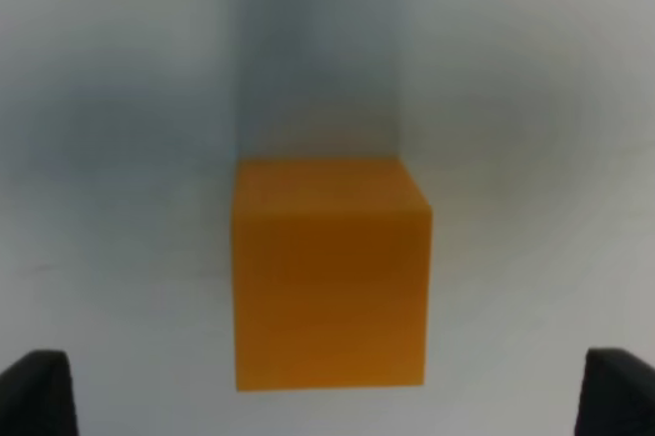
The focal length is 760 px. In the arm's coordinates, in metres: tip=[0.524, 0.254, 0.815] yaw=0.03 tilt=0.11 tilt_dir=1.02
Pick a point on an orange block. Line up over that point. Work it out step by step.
Orange block: at (331, 234)
Where the gripper would land: (321, 284)
Error right in the picture ≈ 0.001 m
Error up in the picture ≈ 0.011 m
Picture right, in the arm's axes = (cos(yaw), sin(yaw)) = (cos(0.03), sin(0.03)) = (1.000, 0.030)
Picture up, in the arm's axes = (-sin(yaw), cos(yaw)) = (-0.030, 1.000)
Move = error right · picture right + error up · picture up = 0.001 · (1.000, 0.030) + 0.011 · (-0.030, 1.000) = (0.001, 0.011) m
Goal = tip + move = (0.524, 0.254) + (0.001, 0.011) = (0.525, 0.265) m
Length of the move = √(0.001² + 0.011²) = 0.011 m
Lined up before the move (within 0.02 m)? 0.011 < 0.02, so yes
